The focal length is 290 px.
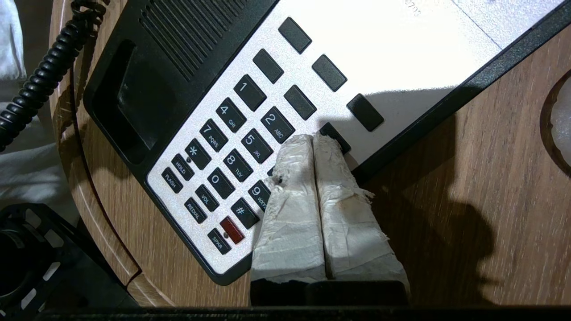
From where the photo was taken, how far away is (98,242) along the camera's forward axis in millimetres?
220

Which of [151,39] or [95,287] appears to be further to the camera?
[95,287]

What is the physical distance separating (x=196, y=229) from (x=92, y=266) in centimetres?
31.4

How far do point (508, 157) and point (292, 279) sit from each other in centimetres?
12.7

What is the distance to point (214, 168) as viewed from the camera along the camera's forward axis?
0.148 m

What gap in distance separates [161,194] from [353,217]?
0.427 feet

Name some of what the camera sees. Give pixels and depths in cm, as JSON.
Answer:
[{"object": "grey keys", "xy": [238, 166], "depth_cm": 14.2}]

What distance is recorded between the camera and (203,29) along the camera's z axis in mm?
132

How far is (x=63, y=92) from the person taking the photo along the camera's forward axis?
0.227 meters

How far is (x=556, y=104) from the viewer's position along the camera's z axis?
0.122 m

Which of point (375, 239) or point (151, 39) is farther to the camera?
point (151, 39)

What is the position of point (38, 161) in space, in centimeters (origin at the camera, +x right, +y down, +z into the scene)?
(-35.1, -0.2, 40.4)

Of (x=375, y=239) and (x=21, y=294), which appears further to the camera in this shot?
(x=21, y=294)

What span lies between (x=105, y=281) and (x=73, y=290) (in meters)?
0.047

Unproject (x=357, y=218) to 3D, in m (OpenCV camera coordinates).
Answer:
(0.019, 0.015, 0.077)

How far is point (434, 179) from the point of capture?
0.148 m

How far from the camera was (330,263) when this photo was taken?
6.9 centimetres

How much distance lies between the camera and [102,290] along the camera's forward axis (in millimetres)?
373
